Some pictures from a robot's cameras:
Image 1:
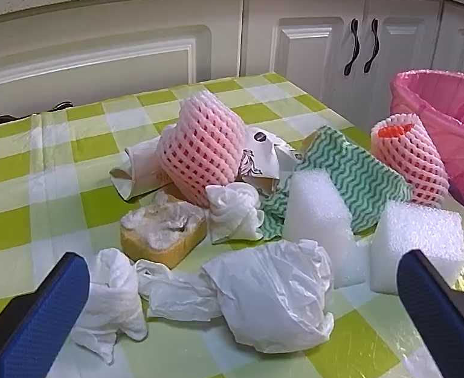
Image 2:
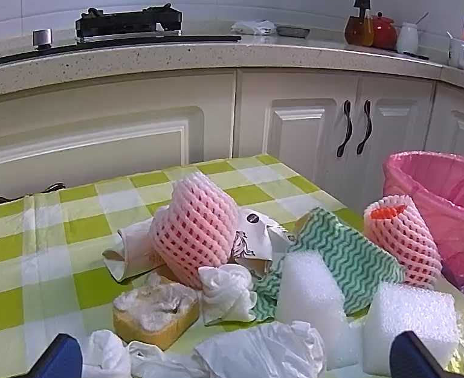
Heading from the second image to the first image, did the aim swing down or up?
down
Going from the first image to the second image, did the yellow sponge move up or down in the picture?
down
